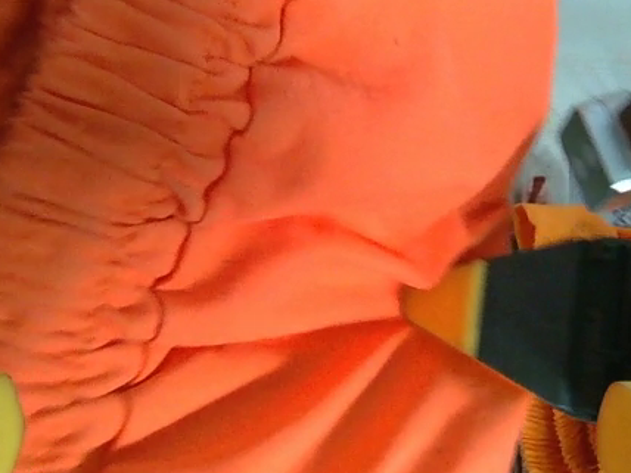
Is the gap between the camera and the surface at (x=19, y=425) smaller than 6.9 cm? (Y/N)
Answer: N
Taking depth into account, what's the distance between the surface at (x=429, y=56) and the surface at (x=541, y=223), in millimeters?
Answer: It's about 306 mm.
